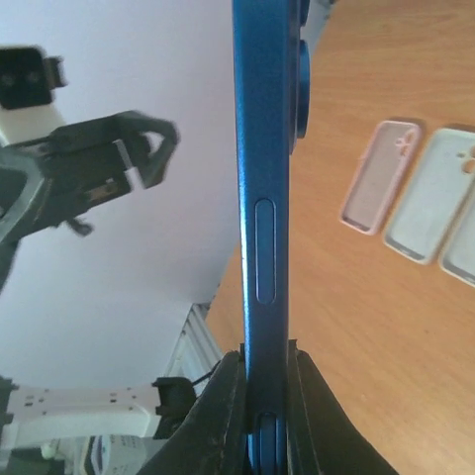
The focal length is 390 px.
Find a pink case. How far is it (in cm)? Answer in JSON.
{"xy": [394, 143], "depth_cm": 51.5}
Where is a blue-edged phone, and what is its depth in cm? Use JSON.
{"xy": [270, 49], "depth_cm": 5.2}
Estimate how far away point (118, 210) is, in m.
0.775
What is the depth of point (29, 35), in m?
0.614
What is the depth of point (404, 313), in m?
0.440
